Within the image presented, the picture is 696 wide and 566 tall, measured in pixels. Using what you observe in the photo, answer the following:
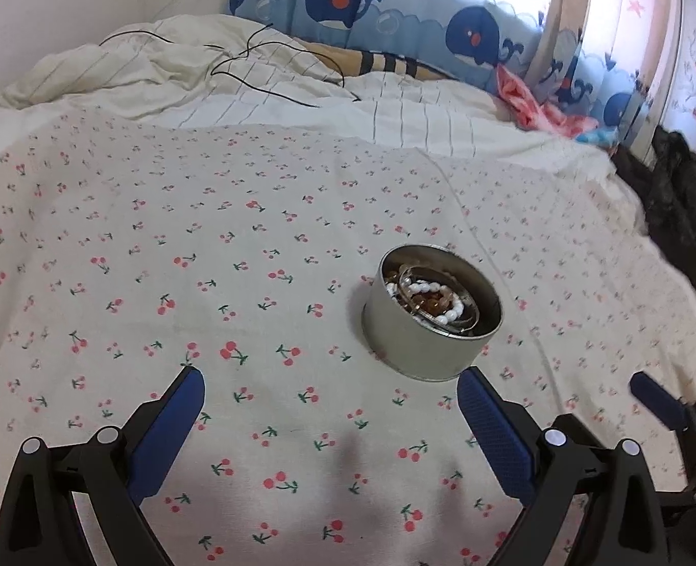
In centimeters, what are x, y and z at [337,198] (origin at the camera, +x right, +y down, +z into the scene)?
(-1.1, -9.5, 34.6)

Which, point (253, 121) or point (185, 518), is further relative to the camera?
point (253, 121)

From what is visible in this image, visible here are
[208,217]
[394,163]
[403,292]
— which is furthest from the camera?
[394,163]

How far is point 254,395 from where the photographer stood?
0.573 ft

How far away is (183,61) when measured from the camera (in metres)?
0.50

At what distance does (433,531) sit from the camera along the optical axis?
5.24 inches

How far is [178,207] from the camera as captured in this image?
0.872 feet

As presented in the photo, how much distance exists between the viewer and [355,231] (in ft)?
1.02

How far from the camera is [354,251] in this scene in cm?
29.0

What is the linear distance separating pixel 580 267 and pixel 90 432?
1.733 ft

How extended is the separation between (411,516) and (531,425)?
0.11m

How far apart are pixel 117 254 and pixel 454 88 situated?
0.98m

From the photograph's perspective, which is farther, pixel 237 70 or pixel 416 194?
pixel 237 70

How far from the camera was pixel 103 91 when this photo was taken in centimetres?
38.0

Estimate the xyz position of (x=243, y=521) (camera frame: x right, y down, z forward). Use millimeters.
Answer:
(-51, 122, 120)

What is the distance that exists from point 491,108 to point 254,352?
98.5 centimetres

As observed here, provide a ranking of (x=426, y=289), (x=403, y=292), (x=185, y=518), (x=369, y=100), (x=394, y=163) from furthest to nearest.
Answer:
1. (x=369, y=100)
2. (x=394, y=163)
3. (x=426, y=289)
4. (x=403, y=292)
5. (x=185, y=518)

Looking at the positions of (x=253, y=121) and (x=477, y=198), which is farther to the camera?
(x=253, y=121)

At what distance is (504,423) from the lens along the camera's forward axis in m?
0.08

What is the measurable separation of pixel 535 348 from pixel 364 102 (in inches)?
21.45

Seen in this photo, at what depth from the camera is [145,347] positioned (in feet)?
0.57

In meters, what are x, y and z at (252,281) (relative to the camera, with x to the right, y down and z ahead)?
(-0.072, -0.001, 0.230)

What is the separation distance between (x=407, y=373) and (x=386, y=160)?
33.8cm
